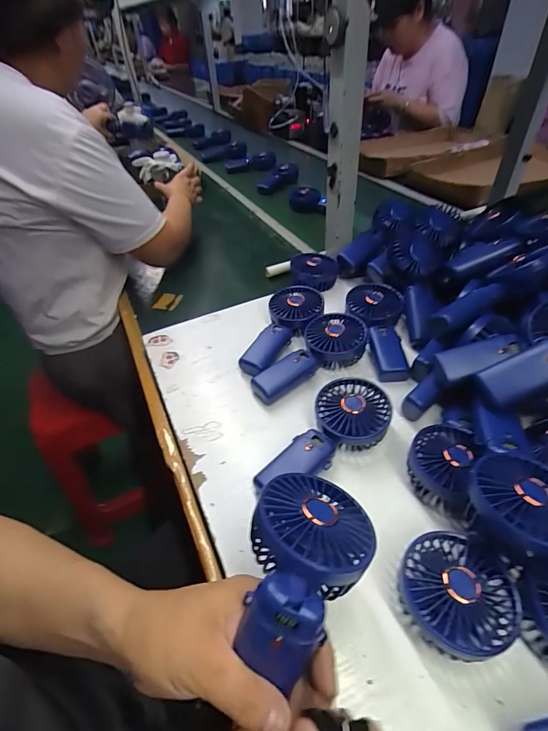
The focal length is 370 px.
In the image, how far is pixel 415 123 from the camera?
6.013ft

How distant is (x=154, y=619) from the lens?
23.3cm

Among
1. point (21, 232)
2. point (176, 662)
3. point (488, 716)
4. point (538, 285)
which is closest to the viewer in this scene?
point (176, 662)

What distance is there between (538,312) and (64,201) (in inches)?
27.19

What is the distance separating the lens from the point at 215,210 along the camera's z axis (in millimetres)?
1101

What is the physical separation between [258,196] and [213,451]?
1008mm

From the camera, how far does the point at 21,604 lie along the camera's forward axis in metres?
0.280

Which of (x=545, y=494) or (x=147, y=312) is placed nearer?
(x=545, y=494)

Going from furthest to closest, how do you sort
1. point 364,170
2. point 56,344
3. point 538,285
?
point 364,170, point 56,344, point 538,285

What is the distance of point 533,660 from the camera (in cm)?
29.0

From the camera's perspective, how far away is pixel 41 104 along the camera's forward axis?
0.576 m

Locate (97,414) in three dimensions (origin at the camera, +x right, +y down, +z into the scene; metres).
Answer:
(-0.428, 0.119, 0.899)

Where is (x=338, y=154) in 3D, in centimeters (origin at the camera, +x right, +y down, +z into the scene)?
(10.5, -34.5, 60.6)

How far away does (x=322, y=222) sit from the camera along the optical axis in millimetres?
1030

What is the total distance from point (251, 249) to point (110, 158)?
37.1 cm

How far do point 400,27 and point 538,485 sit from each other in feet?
6.996

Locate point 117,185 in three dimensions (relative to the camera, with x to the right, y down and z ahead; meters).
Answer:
(-0.270, -0.310, 0.641)

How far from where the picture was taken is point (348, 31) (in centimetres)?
49.6

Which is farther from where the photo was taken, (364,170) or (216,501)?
(364,170)

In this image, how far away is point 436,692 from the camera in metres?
0.278

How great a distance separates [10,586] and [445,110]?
225.2 centimetres

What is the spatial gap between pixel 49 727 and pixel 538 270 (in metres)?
0.640
